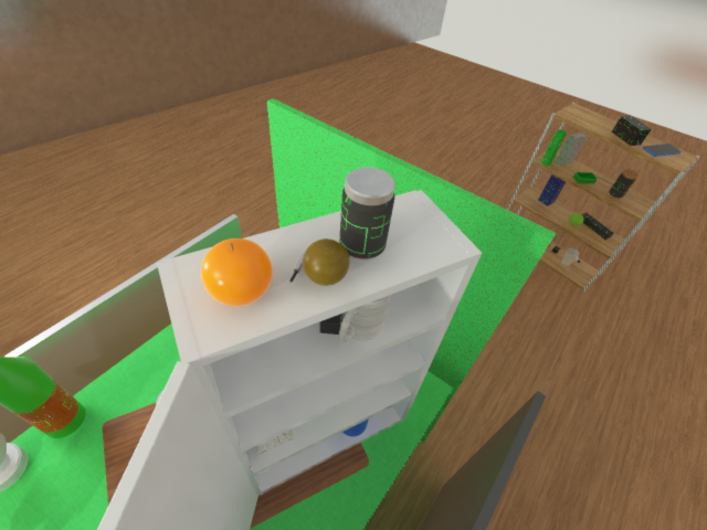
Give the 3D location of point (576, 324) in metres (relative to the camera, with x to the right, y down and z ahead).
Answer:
(1.203, 0.319, 2.105)

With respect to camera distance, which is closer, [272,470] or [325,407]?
[325,407]

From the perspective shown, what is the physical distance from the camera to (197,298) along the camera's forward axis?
45.6 centimetres

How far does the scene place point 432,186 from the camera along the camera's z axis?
2.778ft

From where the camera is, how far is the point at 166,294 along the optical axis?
1.498ft

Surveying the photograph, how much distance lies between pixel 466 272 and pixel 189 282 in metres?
0.372

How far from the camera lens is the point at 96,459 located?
0.895m

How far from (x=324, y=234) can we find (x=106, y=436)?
0.808m

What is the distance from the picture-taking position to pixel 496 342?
199.1 cm

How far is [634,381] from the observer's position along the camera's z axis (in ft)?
6.232

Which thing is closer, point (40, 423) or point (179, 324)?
point (179, 324)

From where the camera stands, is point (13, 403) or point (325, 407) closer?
point (325, 407)

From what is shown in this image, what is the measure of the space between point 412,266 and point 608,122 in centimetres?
197.0

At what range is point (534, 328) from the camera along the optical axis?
6.780 ft

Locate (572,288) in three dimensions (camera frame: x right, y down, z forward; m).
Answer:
(1.279, 0.139, 2.274)

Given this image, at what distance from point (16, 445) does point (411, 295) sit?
0.948 meters

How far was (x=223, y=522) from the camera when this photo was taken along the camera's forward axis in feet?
2.020
